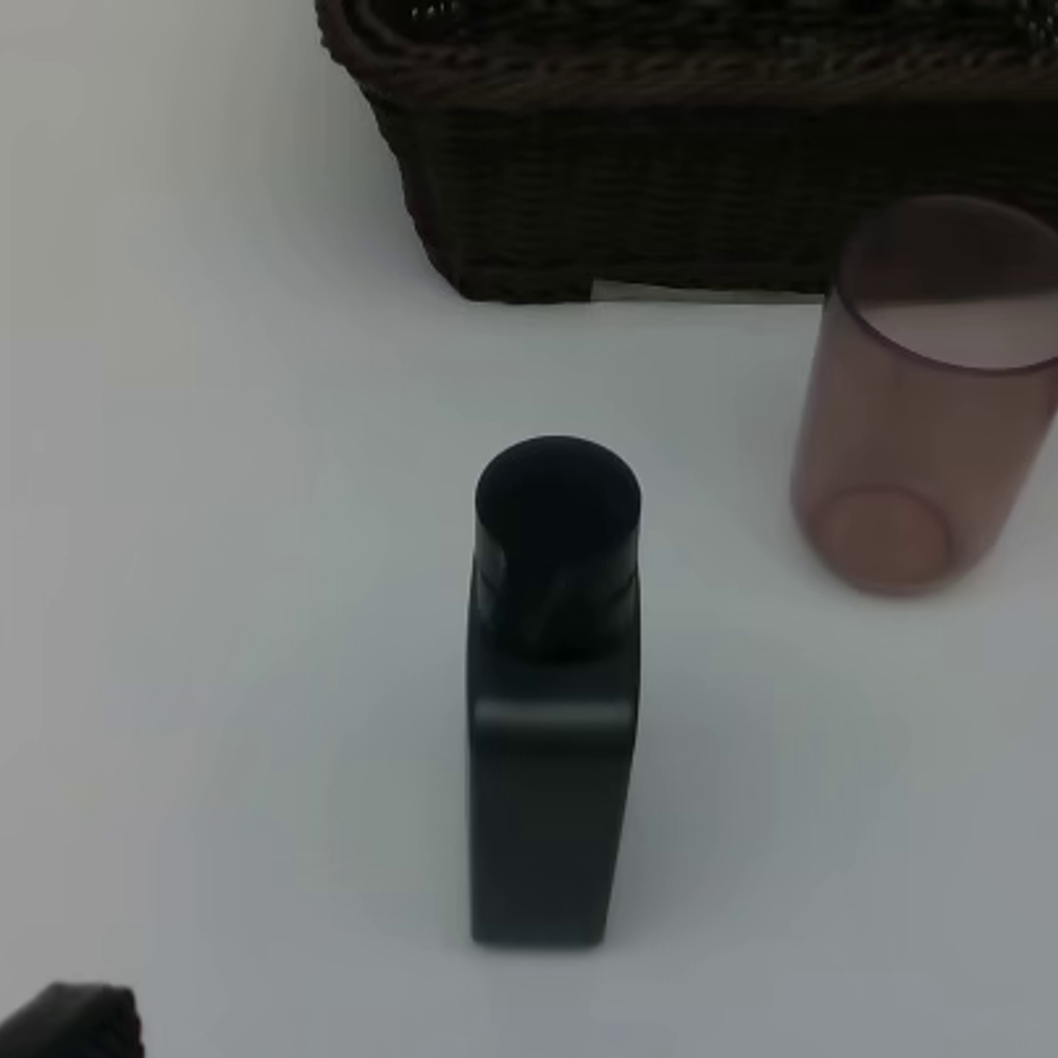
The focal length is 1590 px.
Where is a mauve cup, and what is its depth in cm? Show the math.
Location: (964, 308)
Edges: (837, 571), (1009, 208)
Size in pixels = sqrt((1009 - 837)^2 + (571 - 208)^2) = 402 px
Physical size: about 11.2 cm
Distance = focal length * physical size / size in pixels = 1590 * 11.2 / 402 = 44.3 cm
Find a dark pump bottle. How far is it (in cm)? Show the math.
Location: (557, 589)
Edges: (468, 693), (636, 693)
Size in pixels = 636 - 468 = 168 px
Physical size: about 3.2 cm
Distance = focal length * physical size / size in pixels = 1590 * 3.2 / 168 = 30.3 cm
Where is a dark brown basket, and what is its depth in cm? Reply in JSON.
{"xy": [581, 143], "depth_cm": 46.6}
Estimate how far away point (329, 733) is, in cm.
43.0
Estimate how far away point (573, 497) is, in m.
0.283
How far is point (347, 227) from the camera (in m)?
0.551
